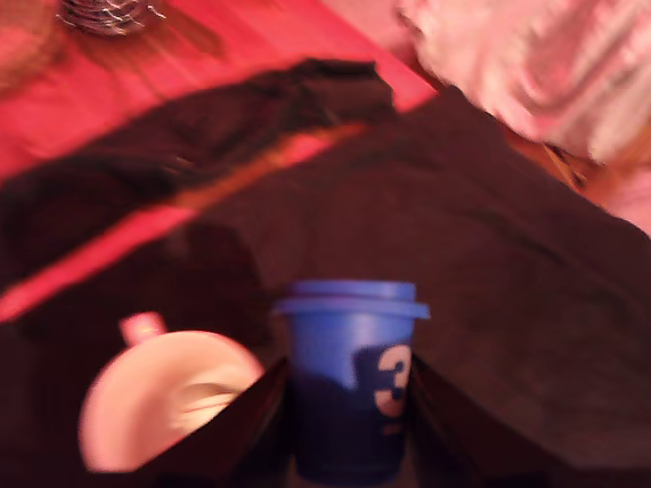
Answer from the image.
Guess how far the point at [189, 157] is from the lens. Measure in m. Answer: 0.384 m
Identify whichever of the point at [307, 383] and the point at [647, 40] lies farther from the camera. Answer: the point at [647, 40]
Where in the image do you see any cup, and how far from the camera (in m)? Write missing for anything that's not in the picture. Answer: [170, 396], 0.279 m
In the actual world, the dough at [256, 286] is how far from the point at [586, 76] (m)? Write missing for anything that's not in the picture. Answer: missing
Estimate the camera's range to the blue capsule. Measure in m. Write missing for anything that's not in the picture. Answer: 0.104 m
